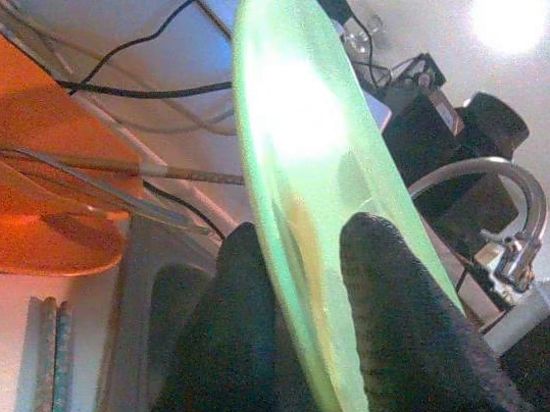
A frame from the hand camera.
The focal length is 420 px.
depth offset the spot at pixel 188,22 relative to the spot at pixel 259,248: 361 mm
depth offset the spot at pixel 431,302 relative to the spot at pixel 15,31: -344 mm
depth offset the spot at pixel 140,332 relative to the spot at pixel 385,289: 218 mm
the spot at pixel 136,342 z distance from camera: 278 mm
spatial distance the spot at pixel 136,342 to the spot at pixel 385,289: 247 mm
